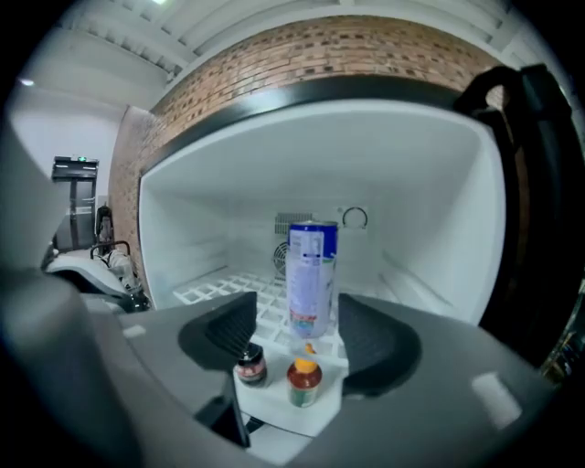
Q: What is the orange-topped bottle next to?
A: A small dark-lidded jar
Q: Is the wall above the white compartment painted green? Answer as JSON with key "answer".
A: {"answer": "no"}
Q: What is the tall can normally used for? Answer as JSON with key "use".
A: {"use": "holding a drink"}
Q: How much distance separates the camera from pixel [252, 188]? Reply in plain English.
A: Pixel [252, 188] sits about 8.6 in away.
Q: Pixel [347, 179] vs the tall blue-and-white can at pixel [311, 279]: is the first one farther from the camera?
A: yes
